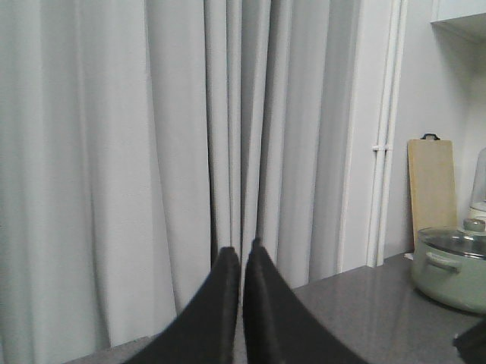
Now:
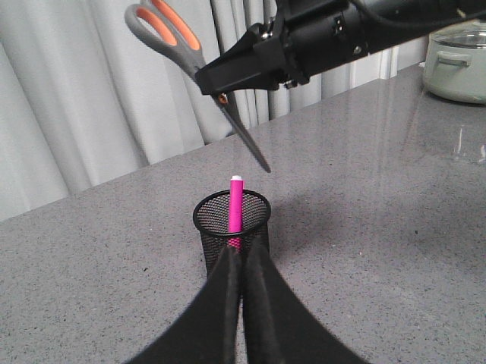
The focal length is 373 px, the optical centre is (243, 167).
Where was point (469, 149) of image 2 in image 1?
out of view
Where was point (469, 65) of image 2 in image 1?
[460, 272]
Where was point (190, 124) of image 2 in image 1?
[165, 301]
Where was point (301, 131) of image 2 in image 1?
hidden
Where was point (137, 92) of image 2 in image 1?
[116, 262]
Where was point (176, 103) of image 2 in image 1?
[155, 277]
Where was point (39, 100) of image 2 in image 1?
[6, 264]
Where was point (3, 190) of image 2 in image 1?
out of view
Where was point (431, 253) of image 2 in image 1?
out of view
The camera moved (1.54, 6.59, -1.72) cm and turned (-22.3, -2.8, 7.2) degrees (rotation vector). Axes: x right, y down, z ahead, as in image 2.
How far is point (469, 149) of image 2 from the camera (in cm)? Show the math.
In image 1: out of view, so can't triangulate
Depth by eye ≈ 68.9 cm
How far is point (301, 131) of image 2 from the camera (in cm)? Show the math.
In image 1: hidden, so can't triangulate
Depth by eye ≈ 82.5 cm
